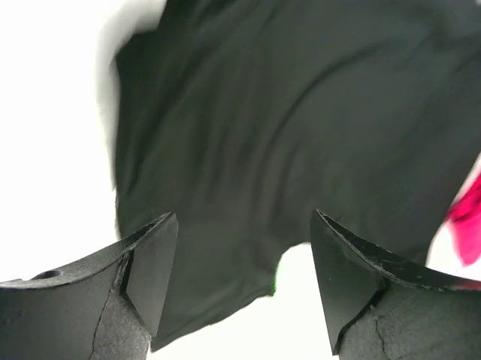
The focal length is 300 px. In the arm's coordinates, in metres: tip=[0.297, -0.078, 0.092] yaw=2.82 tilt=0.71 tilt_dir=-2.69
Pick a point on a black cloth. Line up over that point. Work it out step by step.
Black cloth: pixel (269, 112)
Where the gripper would land: (182, 168)
Gap right in the image ~ 0.074 m
Gap up in the image ~ 0.033 m
Image right, in the arm's axes = (cos(yaw), sin(yaw)) = (cos(2.82), sin(2.82)) = (-0.949, 0.316)
Image up, in the arm's axes = (-sin(yaw), cos(yaw)) = (-0.316, -0.949)
Move = gap right * image right + gap up * image up = 0.074 * (-0.949, 0.316) + 0.033 * (-0.316, -0.949) = (-0.081, -0.008) m
Goal = tip + move = (0.297, -0.078) + (-0.081, -0.008) = (0.216, -0.086) m
Distance to move = sqrt((-0.081)**2 + (-0.008)**2) = 0.081 m
Lined up before moving (within 0.02 m)? 0.081 >= 0.02, so no
